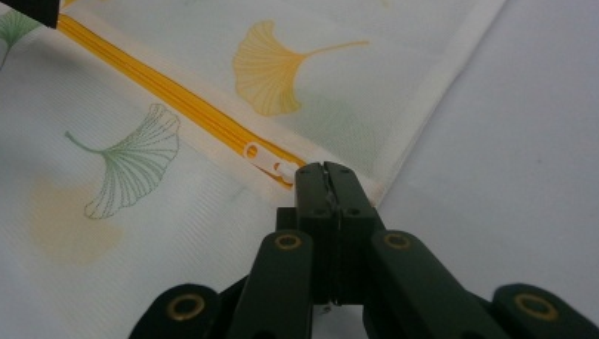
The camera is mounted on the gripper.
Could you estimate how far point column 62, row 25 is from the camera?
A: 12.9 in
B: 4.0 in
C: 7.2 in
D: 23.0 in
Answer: C
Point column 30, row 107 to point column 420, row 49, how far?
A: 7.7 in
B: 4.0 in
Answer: A
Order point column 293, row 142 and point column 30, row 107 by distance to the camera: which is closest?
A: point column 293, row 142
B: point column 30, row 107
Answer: A
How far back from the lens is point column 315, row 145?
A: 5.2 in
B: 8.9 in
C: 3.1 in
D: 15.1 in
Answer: A
